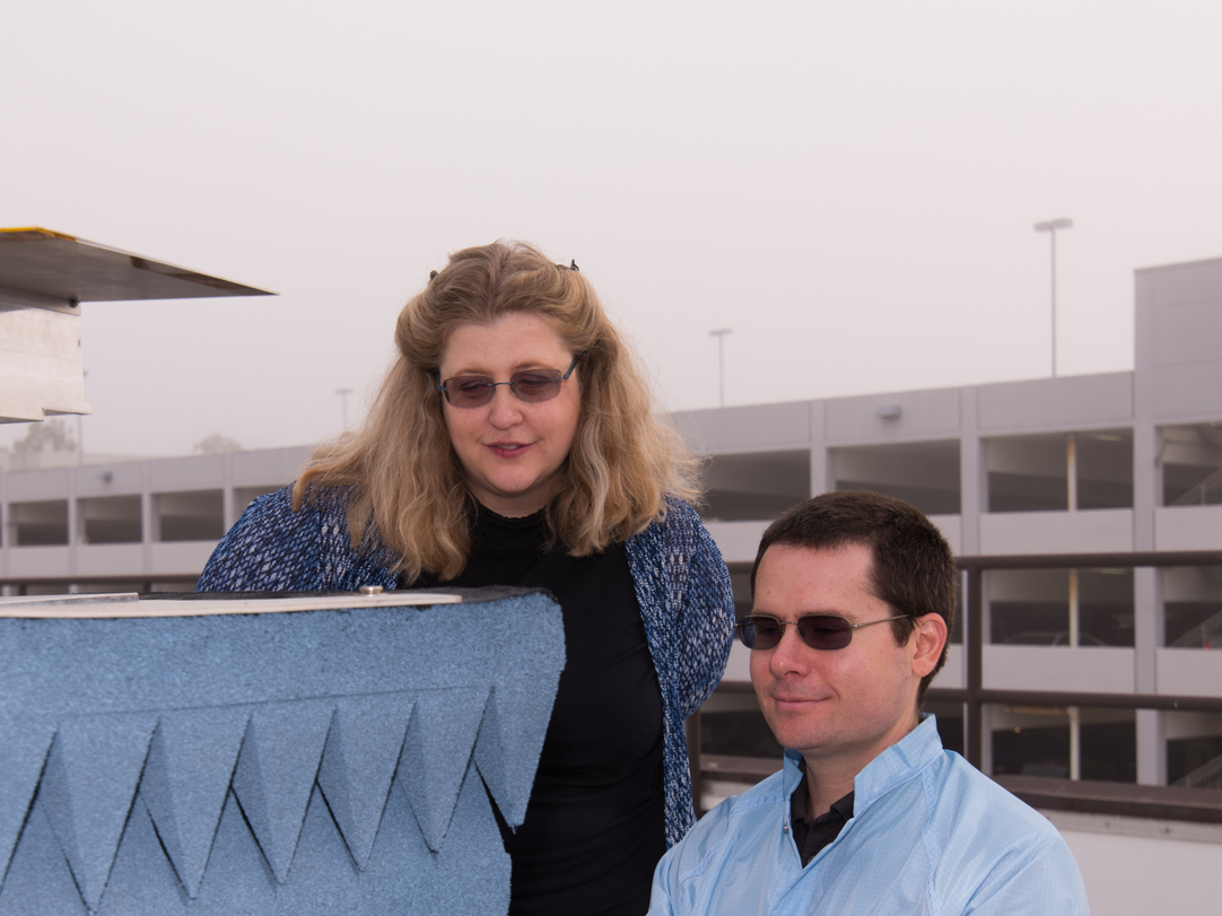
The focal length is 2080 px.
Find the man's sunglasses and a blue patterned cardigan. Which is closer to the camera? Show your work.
Man's sunglasses: at (808, 628), depth ≈ 164.9 cm
Blue patterned cardigan: at (654, 569), depth ≈ 198.3 cm
Comparison: 164.9 < 198.3
Closer to the camera: man's sunglasses
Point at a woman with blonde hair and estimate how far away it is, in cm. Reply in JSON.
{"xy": [557, 520], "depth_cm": 196.4}
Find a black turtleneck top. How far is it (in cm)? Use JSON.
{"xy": [582, 755], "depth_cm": 194.1}
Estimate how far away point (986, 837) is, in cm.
156.7
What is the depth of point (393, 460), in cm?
196.8
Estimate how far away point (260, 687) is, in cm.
118.0
